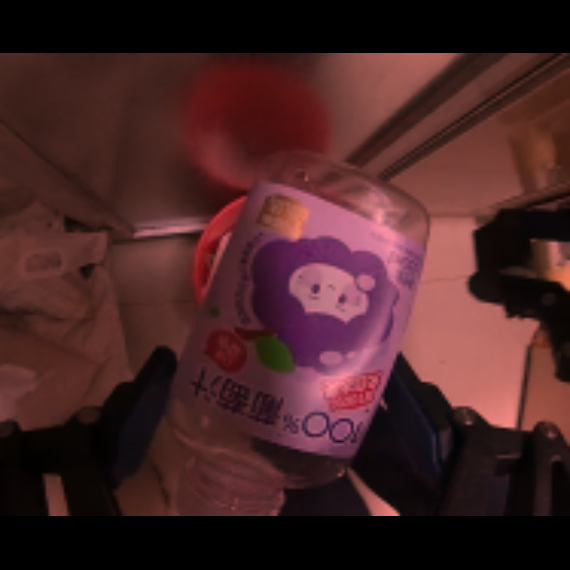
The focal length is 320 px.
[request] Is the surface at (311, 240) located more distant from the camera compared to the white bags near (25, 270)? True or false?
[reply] false
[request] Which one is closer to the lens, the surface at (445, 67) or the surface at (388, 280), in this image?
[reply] the surface at (388, 280)
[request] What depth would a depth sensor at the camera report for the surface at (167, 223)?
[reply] approx. 53.3 cm
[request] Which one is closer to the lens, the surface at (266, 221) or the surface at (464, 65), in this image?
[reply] the surface at (266, 221)
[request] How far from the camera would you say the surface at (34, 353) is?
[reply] approx. 28.2 cm
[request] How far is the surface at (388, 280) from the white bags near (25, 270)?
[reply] approx. 38.0 cm
